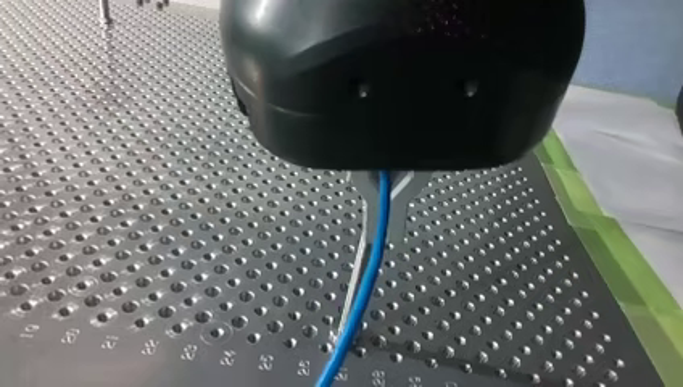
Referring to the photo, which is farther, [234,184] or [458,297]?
[234,184]

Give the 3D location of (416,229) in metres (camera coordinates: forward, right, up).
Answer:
(0.380, 0.054, -0.016)

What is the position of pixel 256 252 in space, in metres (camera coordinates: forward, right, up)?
(0.329, -0.061, -0.029)

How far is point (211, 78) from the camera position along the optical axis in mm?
560

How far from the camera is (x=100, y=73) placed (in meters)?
0.521

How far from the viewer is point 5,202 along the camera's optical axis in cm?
32.6

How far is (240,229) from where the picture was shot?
34.5 cm

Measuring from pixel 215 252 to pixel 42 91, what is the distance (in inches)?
11.13

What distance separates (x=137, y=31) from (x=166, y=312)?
1.640ft

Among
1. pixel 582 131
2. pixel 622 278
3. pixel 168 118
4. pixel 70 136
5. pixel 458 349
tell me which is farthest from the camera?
pixel 582 131

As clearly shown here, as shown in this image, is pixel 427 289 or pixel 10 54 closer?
pixel 427 289

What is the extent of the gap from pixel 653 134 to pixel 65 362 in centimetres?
75.7

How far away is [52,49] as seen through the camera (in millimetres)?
548

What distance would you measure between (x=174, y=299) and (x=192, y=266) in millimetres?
33

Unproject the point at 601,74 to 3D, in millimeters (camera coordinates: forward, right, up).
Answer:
(907, 470, 247)

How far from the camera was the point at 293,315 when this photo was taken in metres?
0.289

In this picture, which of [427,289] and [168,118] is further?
[168,118]

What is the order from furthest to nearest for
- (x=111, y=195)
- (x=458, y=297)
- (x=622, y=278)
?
(x=622, y=278) → (x=111, y=195) → (x=458, y=297)

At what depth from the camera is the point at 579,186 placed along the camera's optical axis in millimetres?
493

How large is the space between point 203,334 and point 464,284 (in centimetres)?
17.6

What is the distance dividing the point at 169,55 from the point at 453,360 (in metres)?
0.499

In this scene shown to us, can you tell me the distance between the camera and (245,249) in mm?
328

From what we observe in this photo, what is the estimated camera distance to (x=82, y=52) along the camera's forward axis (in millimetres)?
555
